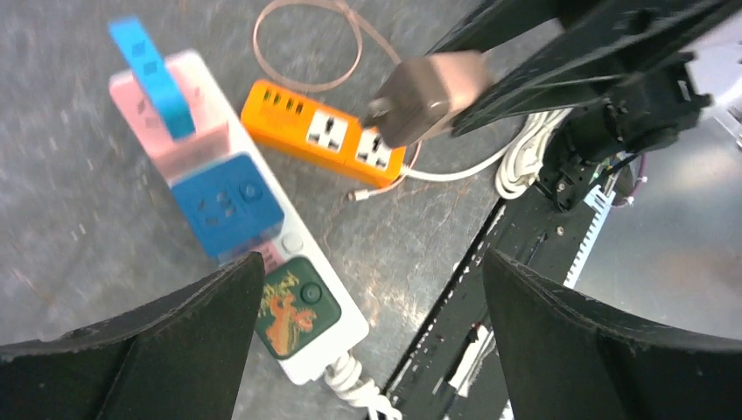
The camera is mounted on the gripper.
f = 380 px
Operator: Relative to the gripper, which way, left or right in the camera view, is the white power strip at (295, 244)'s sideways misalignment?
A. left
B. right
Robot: A
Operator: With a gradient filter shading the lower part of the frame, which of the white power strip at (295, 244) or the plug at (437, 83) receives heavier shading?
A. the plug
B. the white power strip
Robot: B
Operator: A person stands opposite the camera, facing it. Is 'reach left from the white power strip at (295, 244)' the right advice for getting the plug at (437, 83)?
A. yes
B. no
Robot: A
